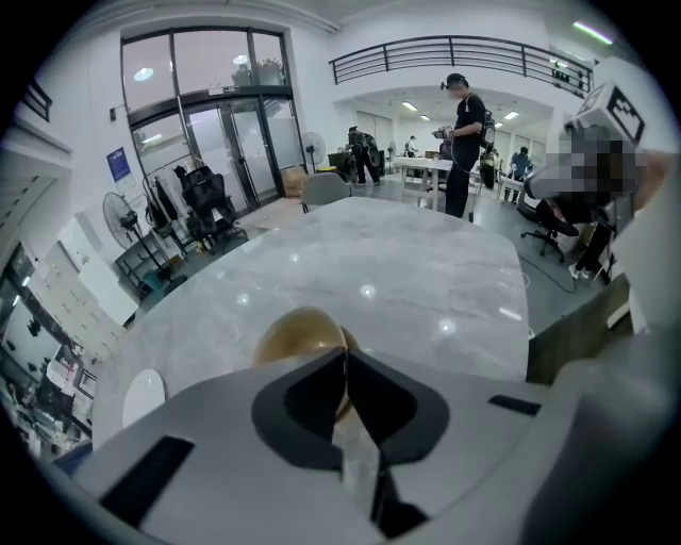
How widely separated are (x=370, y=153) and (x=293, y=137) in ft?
6.425

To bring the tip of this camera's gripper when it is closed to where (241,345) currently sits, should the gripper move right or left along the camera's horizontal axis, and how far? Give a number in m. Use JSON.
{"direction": "left", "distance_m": 0.165}

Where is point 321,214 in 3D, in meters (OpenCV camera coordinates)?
(-0.073, -0.198, 0.540)

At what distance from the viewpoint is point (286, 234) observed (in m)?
0.454

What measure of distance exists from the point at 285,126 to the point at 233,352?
182.52 inches

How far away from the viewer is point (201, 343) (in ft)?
0.692

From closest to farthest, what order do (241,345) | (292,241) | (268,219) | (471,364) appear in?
(471,364) → (241,345) → (292,241) → (268,219)

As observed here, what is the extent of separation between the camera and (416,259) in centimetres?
31.4

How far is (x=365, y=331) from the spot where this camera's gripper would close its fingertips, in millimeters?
111

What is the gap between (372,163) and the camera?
3.394 metres

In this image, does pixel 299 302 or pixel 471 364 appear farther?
pixel 299 302

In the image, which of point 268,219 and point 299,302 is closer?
point 299,302

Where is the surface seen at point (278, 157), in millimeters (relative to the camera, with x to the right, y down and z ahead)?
(-1500, -2663, 3121)

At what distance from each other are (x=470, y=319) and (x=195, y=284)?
59.6 cm

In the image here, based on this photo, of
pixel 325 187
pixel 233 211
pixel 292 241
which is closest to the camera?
pixel 292 241

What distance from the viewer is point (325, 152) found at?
347.8cm

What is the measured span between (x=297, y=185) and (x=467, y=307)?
3.725m

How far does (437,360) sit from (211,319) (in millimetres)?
379

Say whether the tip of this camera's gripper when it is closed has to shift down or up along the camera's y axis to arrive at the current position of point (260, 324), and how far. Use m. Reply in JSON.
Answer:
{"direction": "down", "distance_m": 0.033}

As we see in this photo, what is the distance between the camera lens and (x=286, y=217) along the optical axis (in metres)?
2.607

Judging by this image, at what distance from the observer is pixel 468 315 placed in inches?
8.06

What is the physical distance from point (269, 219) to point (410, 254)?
9.430ft

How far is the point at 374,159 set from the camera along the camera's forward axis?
3.352 metres

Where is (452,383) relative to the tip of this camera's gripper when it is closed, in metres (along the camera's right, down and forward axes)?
(0.123, 0.081, 0.035)

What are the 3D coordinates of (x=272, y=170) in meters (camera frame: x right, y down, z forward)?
(-1.613, -2.324, 3.182)

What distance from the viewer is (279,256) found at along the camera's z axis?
0.377 m

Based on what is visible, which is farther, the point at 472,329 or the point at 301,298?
the point at 301,298
